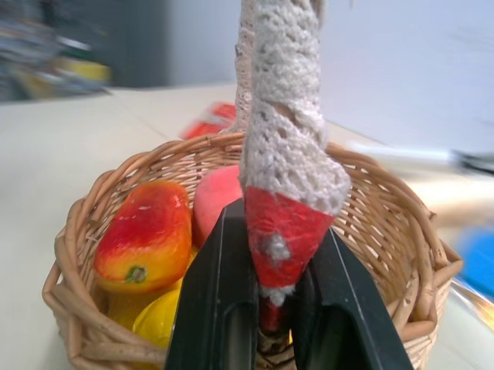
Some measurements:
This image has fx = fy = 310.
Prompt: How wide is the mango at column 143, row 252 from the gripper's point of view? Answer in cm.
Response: 4.6 centimetres

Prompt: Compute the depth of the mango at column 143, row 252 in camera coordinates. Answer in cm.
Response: 15.1 centimetres

